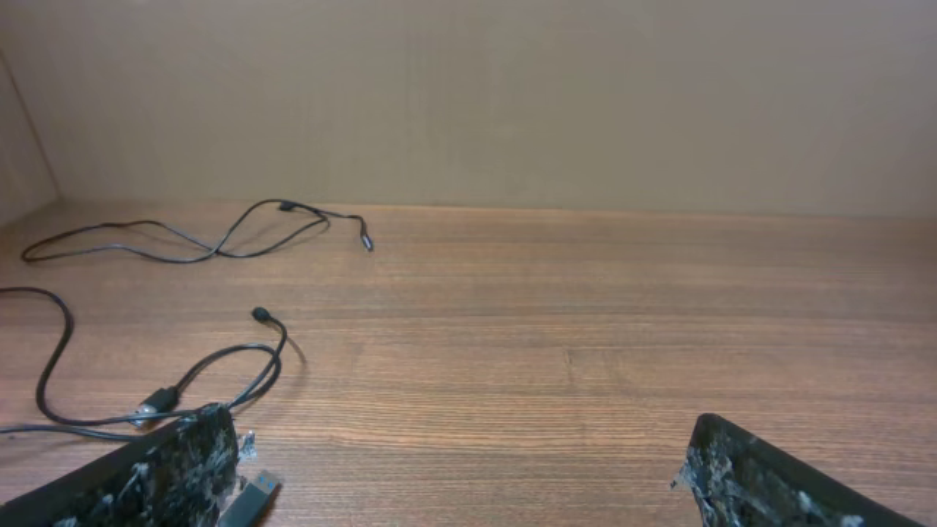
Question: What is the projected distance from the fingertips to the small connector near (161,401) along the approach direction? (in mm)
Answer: ~173 millimetres

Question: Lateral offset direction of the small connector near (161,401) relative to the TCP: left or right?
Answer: left

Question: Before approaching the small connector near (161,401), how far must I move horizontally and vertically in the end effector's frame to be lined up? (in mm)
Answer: left by 207 millimetres, down by 150 millimetres

